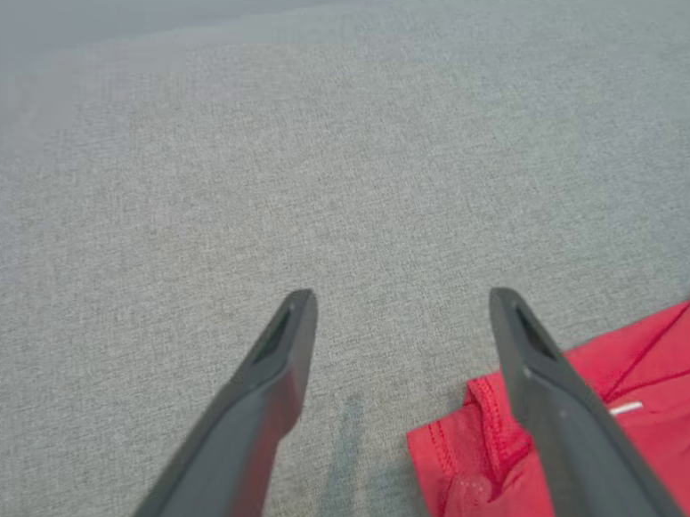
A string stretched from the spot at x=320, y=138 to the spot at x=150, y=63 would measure 6.1 inches.
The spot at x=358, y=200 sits 10.1 inches from the camera.
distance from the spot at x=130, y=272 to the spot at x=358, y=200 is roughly 5.0 inches
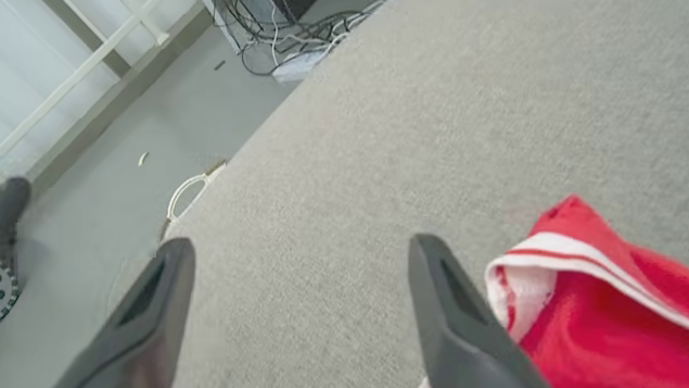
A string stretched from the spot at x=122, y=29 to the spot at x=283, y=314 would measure 76.4 inches.
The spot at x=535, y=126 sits 11.3 inches from the camera.
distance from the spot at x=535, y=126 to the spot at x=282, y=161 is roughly 8.2 inches
